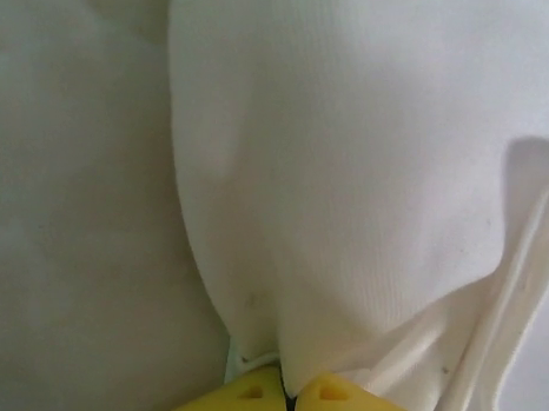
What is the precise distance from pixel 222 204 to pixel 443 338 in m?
0.091

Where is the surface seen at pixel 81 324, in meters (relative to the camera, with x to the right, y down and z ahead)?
(-0.030, 0.018, 0.071)

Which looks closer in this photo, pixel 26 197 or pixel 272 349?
pixel 26 197

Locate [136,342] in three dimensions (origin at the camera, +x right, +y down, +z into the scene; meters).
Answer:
(-0.023, 0.023, 0.077)

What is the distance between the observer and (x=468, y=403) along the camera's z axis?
0.148 m

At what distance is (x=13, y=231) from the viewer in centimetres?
6.5

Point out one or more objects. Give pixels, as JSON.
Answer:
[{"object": "white t-shirt", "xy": [389, 176]}]

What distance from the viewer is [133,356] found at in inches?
3.02

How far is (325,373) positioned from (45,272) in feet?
0.169

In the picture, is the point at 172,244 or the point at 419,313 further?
the point at 419,313

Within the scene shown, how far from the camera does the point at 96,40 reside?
0.071 m

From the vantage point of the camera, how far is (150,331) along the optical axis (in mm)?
78

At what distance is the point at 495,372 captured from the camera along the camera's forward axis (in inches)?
6.47

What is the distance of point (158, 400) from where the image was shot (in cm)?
8.0

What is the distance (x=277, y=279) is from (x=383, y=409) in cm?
2.8

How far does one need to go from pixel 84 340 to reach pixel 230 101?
0.150 feet

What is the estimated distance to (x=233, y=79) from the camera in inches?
3.21

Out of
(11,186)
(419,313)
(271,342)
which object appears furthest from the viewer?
(419,313)
